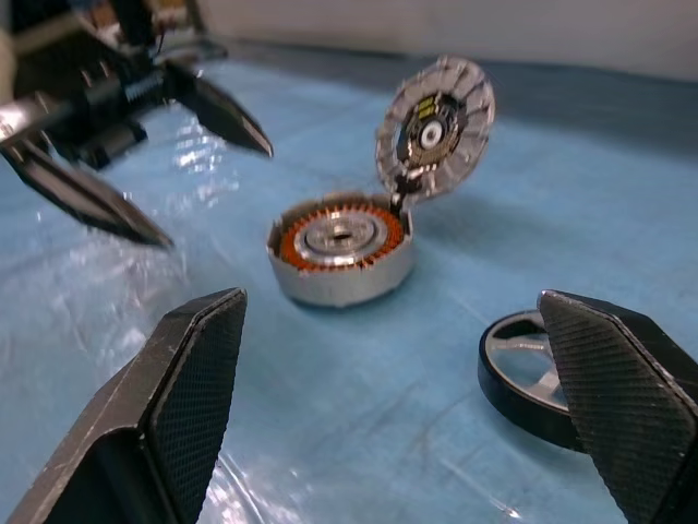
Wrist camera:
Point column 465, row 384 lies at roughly 20.7 centimeters from the camera.
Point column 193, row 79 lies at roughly 22.6 centimeters from the camera.
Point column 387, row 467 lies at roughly 18.0 centimeters from the camera.
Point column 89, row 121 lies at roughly 21.2 centimeters from the camera.
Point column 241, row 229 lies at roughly 35.2 centimeters from the camera.
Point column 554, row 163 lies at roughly 37.0 centimeters from the camera.
